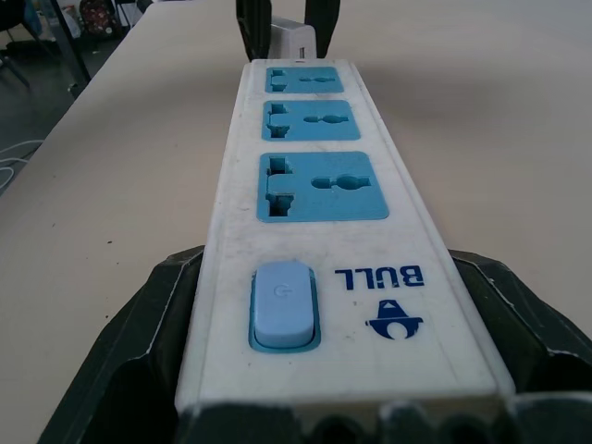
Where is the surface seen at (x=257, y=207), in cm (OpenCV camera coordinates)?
(-0.8, -0.3, 9.0)

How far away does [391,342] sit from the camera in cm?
6.3

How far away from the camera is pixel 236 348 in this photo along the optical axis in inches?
2.46

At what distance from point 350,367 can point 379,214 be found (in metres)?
0.040

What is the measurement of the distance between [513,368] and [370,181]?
55 mm

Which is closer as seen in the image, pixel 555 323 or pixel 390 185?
pixel 555 323

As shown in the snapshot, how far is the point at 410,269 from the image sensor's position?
7.4cm

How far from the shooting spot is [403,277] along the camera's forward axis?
0.236 feet

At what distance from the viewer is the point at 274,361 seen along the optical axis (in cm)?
6.1

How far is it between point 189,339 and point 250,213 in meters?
0.034

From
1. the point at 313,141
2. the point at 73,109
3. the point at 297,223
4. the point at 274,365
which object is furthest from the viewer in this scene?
the point at 73,109

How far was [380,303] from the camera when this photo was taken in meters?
0.068

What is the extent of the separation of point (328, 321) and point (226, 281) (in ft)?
0.070

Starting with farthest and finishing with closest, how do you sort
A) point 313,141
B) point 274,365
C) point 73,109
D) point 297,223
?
point 73,109 > point 313,141 > point 297,223 > point 274,365

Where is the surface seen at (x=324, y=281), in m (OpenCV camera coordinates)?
(0.006, 0.012, 0.072)

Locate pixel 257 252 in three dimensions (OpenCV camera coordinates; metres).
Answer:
(-0.007, 0.006, 0.078)

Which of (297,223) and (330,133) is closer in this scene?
(297,223)

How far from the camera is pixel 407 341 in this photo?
6.3 centimetres

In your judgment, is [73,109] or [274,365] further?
[73,109]

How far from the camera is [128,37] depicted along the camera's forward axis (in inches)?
16.26

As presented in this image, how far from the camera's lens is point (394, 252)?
0.077 m
